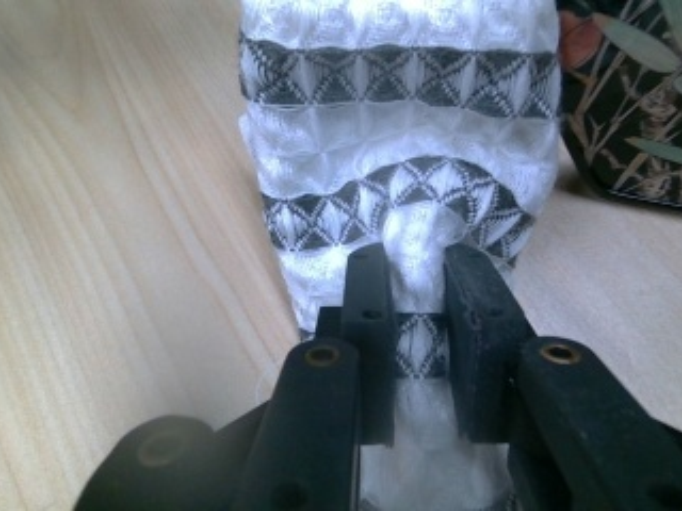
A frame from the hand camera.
**Figure out the depth difference between point (x=73, y=28) and the closer point (x=233, y=358)**
1.9 inches behind.

**whether point (x=190, y=279) is farther from the viewer than the white cloth seen at (x=401, y=137)
Reply YES or NO.**
YES

**How much farther off is point (x=533, y=237) than point (x=529, y=165)?**
It's 1.6 inches deeper.

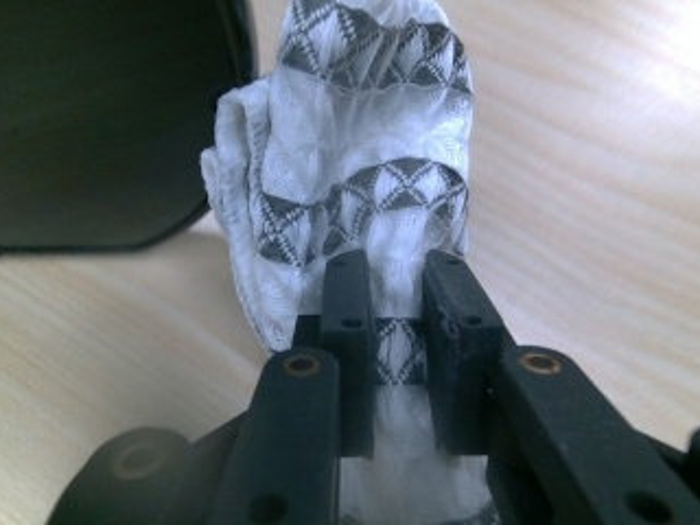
**Figure out the depth difference between point (x=526, y=165) and the closer point (x=123, y=62)**
2.5 inches behind.

**whether point (x=418, y=31) is farther from the viewer than point (x=659, y=55)
Reply YES or NO.**
NO

**How much farther off is point (x=574, y=200) than point (x=329, y=191)?**
It's 2.3 inches deeper.

